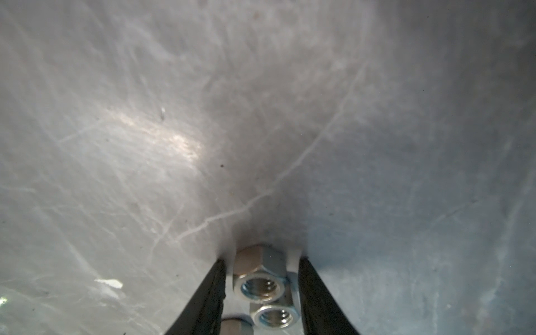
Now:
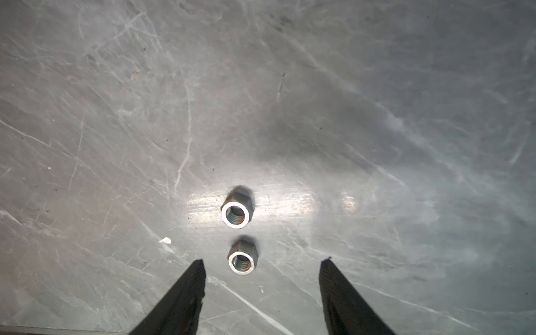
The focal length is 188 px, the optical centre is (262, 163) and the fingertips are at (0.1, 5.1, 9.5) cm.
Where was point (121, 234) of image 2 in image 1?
[3, 245]
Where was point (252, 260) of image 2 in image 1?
out of view
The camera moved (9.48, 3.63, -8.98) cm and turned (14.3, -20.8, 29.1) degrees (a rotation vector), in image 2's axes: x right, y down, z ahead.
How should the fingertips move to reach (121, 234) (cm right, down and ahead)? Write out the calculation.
Same point in image 1: (3, 245)
Lens distortion: small
Corrected for the turn = (3, 245) rotated by (-14.3, 20.8, -29.1) degrees = (174, 363)
Disparity in y = 363 - 234 = 129 px
Pixels from centre = 363 - 163 = 200 px
Depth = (focal length * move down - pixels from centre * move ahead) / disparity = (188 * 3.63 - 200 * (-8.98)) / 129 = (682.44 - (-1796)) / 129 = 2478.44 / 129 = 19.2 cm
Right of the camera: about -14.5 cm
Down from the camera: about 6.8 cm
Offset = (right, down, depth) - fingertips = (-14.5, 6.8, 19.2) - (0.1, 5.1, 9.5) = (-14.6, 1.7, 9.7) cm
Is that point where the fingertips would close? no
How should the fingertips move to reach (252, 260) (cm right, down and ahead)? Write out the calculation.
Same point in image 1: out of view, so can't triangulate
Estimated depth: about 16.2 cm
Right of the camera: about -0.9 cm
Down from the camera: about 7.8 cm
Offset = (right, down, depth) - fingertips = (-0.9, 7.8, 16.2) - (0.1, 5.1, 9.5) = (-1.0, 2.7, 6.7) cm
Is that point where the fingertips would close? no
